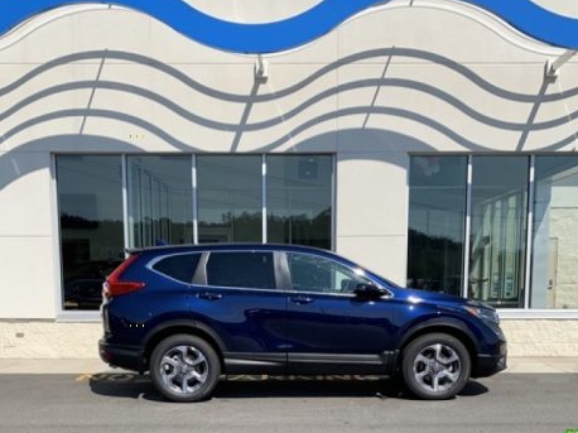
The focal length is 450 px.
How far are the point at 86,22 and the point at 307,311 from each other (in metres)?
5.92

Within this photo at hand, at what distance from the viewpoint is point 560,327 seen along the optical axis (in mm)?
7763

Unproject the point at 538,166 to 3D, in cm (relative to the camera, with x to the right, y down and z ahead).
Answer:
(435, -89, 781)

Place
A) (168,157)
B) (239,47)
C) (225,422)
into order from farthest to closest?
(168,157) > (239,47) > (225,422)

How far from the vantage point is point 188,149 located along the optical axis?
7.44 metres

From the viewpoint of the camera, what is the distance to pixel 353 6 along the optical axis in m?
6.42

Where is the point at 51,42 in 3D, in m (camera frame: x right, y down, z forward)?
(-3.97, -2.90, 7.17)

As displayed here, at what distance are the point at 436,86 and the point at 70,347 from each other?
24.7 ft

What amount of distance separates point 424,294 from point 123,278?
3.63 meters

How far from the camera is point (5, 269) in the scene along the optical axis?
7499 millimetres

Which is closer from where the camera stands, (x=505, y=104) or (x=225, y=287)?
(x=225, y=287)

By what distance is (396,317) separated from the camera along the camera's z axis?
208 inches

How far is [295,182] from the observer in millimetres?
7695

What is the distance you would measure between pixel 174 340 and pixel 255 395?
1220 millimetres

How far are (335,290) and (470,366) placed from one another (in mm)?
1816

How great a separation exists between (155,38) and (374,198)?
453 centimetres

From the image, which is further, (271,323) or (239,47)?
(239,47)

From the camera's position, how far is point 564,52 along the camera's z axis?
7.20 metres

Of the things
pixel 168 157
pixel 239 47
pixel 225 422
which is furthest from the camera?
pixel 168 157

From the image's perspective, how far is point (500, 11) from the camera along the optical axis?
6.45m

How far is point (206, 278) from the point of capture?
5400 millimetres

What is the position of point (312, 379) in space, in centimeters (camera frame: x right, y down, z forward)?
(32, 221, 627)

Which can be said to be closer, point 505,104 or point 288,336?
point 288,336
